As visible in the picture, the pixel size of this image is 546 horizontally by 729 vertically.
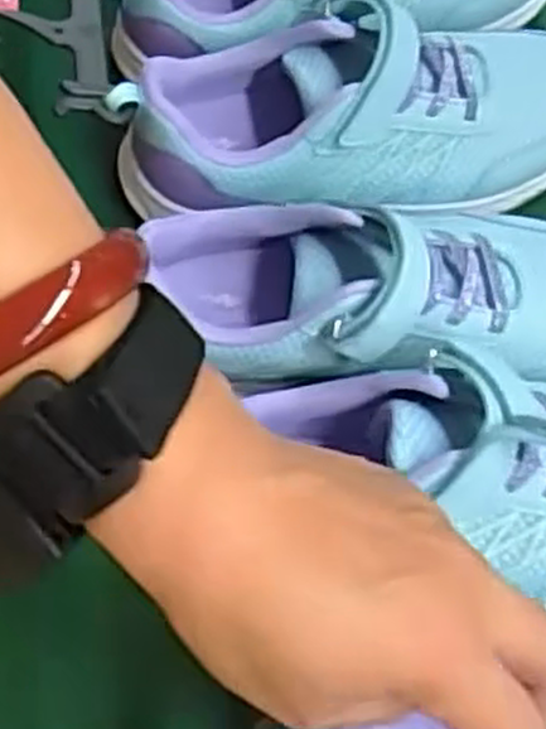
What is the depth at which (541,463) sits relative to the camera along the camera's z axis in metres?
0.381

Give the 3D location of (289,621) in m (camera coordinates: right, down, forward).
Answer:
(0.003, 0.059, 0.246)

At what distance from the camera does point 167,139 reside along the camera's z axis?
42.8cm

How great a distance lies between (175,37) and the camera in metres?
0.463

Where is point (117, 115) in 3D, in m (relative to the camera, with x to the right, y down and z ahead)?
(-0.067, -0.108, 0.419)

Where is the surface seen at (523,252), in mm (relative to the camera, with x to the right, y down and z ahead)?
(110, -50, 445)

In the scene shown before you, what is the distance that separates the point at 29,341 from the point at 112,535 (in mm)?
54

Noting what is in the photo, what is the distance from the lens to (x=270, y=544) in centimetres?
24.9

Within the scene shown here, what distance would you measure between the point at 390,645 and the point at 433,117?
10.81 inches

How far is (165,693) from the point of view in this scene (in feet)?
1.391

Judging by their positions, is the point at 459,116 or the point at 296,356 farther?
the point at 459,116

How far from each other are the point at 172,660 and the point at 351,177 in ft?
0.727

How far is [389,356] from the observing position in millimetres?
415

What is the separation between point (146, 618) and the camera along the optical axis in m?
0.426

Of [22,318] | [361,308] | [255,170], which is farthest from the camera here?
[255,170]

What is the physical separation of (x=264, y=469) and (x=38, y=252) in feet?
0.258

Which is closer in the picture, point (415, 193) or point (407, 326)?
point (407, 326)

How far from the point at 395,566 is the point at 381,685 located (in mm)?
27

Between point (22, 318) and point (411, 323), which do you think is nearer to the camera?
point (22, 318)

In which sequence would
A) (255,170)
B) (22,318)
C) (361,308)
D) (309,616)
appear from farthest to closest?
(255,170) → (361,308) → (309,616) → (22,318)

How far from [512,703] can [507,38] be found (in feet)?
1.092

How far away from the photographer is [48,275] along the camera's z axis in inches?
8.81

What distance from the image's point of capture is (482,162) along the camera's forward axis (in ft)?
1.548
